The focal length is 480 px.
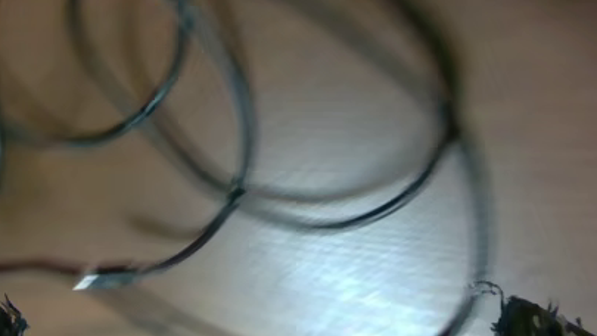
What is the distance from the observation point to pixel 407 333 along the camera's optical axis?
0.222 m

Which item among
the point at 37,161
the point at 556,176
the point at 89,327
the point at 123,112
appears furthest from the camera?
the point at 89,327

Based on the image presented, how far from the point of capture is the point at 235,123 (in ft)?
0.717

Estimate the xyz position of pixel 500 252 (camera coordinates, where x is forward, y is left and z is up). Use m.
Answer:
(0.202, -0.080, -0.034)

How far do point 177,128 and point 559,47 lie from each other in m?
0.159

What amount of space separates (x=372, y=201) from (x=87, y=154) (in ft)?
0.493

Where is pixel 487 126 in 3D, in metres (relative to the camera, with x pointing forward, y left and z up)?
(0.191, -0.071, 0.016)

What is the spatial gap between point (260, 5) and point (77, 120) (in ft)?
0.383

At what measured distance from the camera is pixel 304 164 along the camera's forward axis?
8.45 inches

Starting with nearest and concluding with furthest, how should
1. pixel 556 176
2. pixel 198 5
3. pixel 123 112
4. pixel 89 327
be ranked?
pixel 556 176
pixel 198 5
pixel 123 112
pixel 89 327

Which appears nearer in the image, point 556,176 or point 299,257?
point 556,176

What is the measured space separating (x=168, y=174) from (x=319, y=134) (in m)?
0.080

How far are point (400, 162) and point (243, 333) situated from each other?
122mm

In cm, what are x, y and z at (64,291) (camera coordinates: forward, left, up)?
(27.7, 14.3, -7.5)

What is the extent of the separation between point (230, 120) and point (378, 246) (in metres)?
0.087

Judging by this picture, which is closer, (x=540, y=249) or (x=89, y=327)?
(x=540, y=249)

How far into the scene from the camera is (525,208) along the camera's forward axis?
0.639 feet

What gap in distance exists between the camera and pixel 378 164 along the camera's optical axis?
20.6 centimetres

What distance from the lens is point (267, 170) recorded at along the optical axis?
0.722 feet

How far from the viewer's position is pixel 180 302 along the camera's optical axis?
0.834 ft

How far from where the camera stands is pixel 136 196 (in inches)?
9.63

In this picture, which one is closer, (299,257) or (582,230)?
(582,230)

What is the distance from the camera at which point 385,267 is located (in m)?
0.217
